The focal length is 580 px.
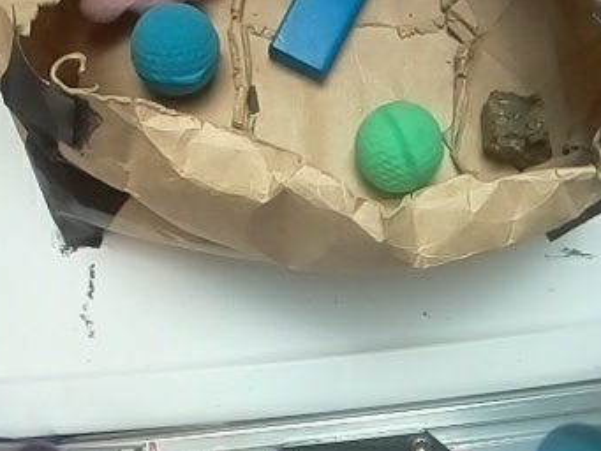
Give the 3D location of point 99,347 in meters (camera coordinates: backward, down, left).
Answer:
(-0.260, 0.055, 0.092)

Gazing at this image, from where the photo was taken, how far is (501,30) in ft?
0.912

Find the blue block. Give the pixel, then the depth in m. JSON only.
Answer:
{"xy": [326, 9], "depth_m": 0.271}

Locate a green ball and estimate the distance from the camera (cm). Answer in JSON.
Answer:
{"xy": [399, 147], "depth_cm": 24.9}

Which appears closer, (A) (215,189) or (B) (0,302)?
(A) (215,189)

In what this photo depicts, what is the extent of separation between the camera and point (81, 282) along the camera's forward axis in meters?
0.264

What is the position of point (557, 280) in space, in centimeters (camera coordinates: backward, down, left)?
(-26.6, 2.5, -11.9)

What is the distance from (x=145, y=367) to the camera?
259 mm

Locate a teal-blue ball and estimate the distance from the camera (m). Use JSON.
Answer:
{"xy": [175, 50], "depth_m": 0.248}

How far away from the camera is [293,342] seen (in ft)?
0.856

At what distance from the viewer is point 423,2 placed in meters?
0.282

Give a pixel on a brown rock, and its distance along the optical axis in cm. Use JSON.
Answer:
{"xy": [517, 127], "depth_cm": 25.8}

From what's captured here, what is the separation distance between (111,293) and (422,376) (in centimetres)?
14.7

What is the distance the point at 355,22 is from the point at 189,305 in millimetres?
154

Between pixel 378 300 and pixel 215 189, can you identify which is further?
pixel 378 300

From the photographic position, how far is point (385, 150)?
0.820 ft

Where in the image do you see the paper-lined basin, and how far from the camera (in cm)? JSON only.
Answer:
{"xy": [267, 187], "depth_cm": 17.1}

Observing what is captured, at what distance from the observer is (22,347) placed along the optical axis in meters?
0.260

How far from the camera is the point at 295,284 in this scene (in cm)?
26.4

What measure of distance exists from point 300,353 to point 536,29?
18.7cm

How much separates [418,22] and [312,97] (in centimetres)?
6.2
